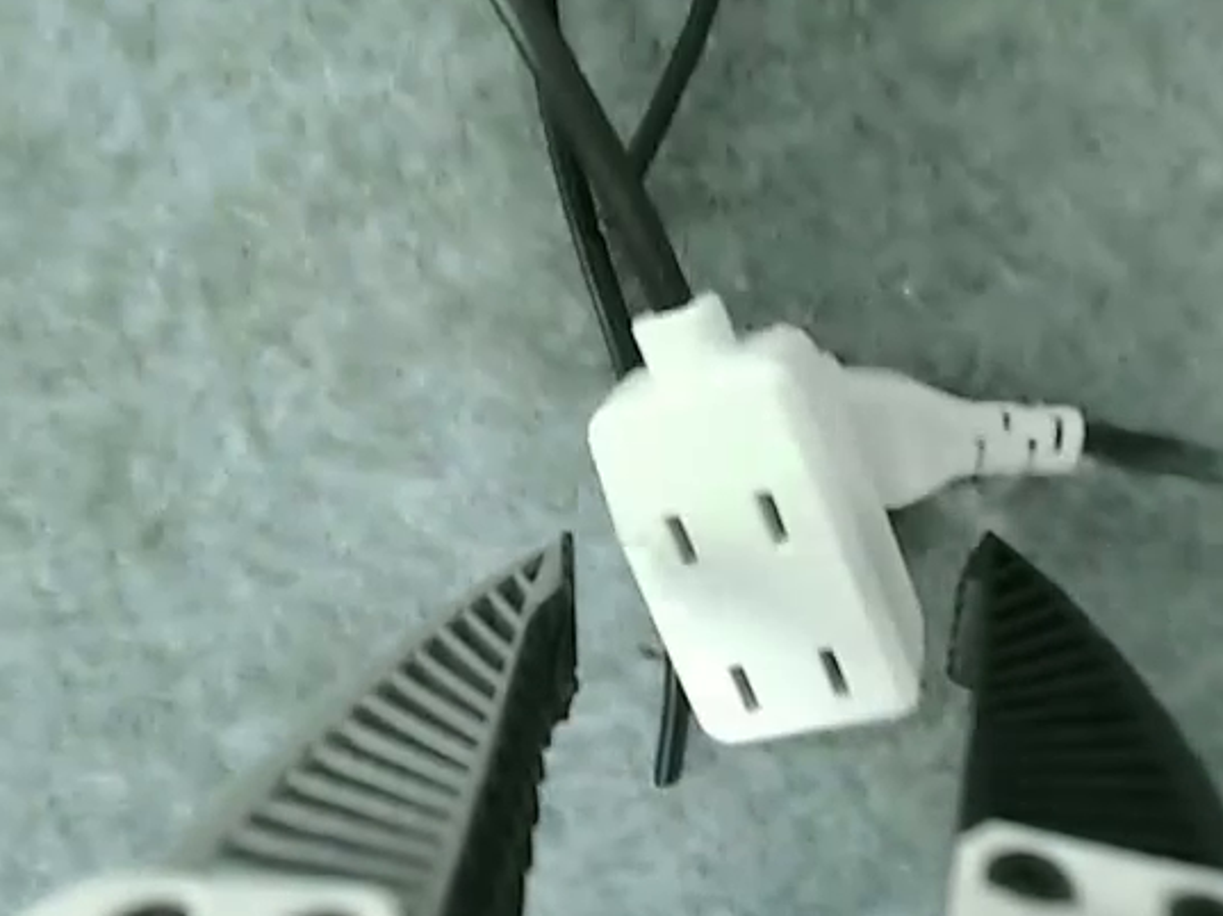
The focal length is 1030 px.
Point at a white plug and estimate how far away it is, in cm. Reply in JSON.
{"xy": [757, 459], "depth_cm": 11.2}
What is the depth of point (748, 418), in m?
0.11
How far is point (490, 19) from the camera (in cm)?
13.8
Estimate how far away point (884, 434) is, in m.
0.13
